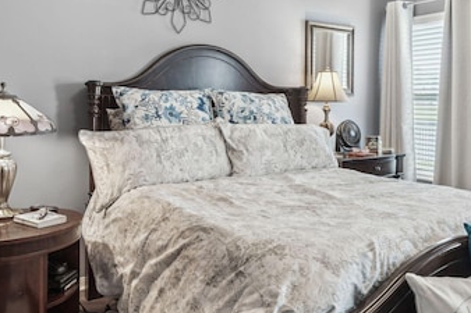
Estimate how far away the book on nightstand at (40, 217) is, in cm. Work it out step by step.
Endpoints: (18, 223), (63, 213)
Real span: about 21.4 cm
Span in the image = sqrt((63 - 18)^2 + (223 - 213)^2) = 46 px
Focal length: about 500 px
Depth = focal length * real span / span in the image = 500 * 21.4 / 46 = 232.6 cm
